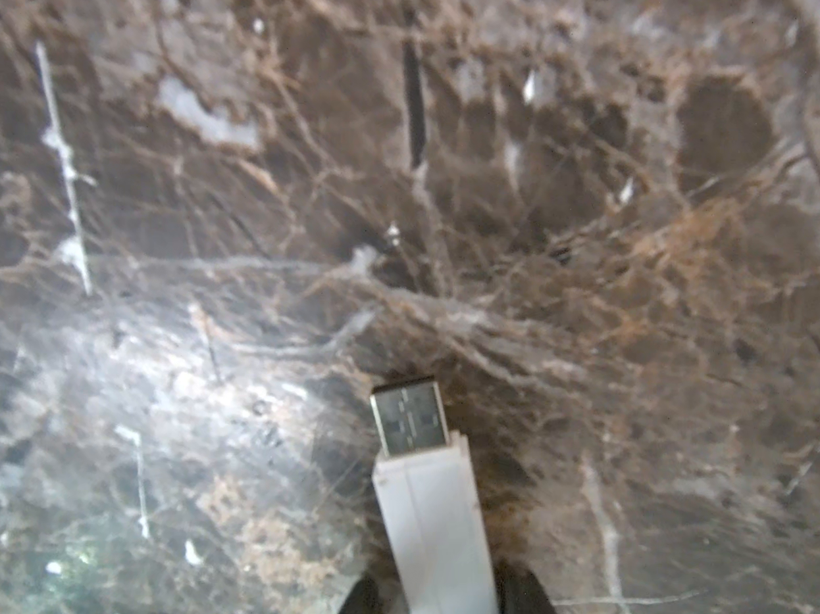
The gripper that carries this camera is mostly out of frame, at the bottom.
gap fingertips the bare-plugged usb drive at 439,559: 1 in
